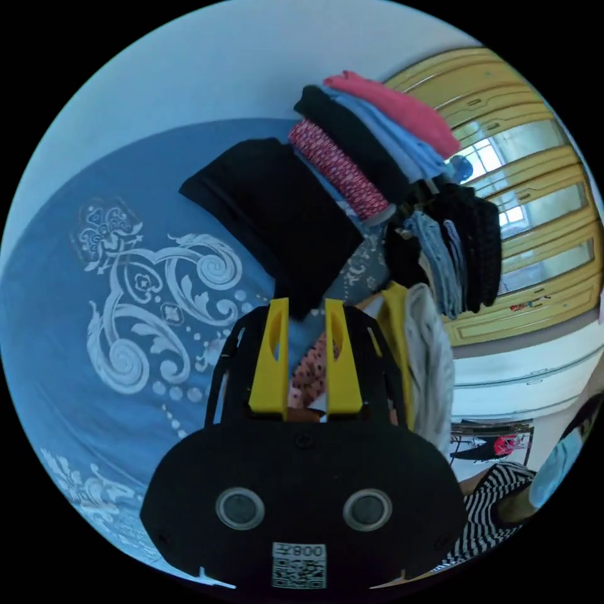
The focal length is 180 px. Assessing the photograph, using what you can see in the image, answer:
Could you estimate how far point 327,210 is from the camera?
0.398 metres

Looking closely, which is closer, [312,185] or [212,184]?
[212,184]

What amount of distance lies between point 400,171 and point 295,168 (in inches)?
11.87

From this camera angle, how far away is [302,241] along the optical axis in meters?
0.325

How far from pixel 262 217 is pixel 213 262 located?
4.97 inches

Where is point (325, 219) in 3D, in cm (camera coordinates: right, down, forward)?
(4.6, -20.4, 38.4)

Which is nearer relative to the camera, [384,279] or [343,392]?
[343,392]

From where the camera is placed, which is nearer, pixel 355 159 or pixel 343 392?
pixel 343 392

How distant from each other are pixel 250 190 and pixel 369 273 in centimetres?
33.0

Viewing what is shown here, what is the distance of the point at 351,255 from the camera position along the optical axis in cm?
40.1

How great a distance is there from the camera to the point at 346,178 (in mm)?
407

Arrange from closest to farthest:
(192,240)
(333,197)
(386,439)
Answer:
(386,439) → (192,240) → (333,197)

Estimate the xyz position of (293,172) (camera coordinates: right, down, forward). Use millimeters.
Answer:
(-31, -333, 365)

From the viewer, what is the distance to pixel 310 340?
273mm

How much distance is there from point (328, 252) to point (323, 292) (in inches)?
3.78

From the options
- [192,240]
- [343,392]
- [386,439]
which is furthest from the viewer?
[192,240]

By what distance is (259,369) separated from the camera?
7.5 centimetres

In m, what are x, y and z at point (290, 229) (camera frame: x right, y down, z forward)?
(-0.029, -0.145, 0.316)

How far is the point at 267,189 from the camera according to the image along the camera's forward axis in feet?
1.013

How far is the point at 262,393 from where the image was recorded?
2.57 inches

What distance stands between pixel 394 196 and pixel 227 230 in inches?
18.51

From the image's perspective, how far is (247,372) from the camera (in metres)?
0.073

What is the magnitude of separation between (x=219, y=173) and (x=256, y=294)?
249 millimetres
